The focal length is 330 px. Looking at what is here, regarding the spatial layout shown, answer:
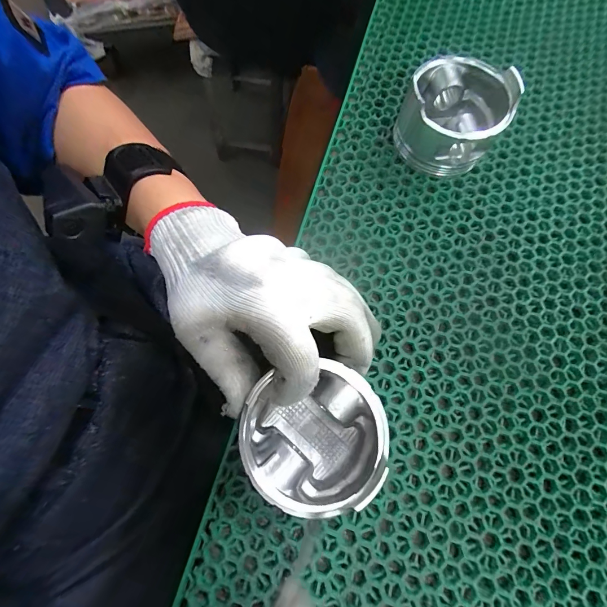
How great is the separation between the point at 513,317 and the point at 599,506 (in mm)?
126

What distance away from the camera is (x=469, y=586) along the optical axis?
19.5cm

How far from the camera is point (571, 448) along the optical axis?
0.717ft

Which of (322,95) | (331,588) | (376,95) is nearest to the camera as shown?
(331,588)

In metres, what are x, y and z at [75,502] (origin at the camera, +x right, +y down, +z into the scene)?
(-0.180, 0.158, 0.263)

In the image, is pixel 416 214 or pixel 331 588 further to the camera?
pixel 416 214

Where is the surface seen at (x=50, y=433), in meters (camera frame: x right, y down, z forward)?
(-0.170, 0.088, 0.223)

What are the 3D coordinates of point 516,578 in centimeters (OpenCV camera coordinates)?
(12.6, 16.3, 19.6)

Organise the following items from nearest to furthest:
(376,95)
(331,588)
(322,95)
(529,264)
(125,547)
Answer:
(331,588)
(529,264)
(376,95)
(125,547)
(322,95)

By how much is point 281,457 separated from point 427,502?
0.343 feet

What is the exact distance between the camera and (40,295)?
0.196 m

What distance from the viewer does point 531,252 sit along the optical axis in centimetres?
25.9

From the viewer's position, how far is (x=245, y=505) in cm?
20.4

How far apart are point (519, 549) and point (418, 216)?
0.758 feet

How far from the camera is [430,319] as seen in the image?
24.3cm

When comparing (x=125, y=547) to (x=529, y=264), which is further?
(x=125, y=547)

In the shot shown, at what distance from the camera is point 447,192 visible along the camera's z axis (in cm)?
27.3

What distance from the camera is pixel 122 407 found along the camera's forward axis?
0.299m

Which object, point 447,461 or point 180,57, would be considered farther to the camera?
point 180,57

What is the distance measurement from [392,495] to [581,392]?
5.90 inches

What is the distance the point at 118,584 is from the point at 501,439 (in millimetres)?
399

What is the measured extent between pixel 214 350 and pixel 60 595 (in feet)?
1.049

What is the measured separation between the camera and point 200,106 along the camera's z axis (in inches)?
37.39
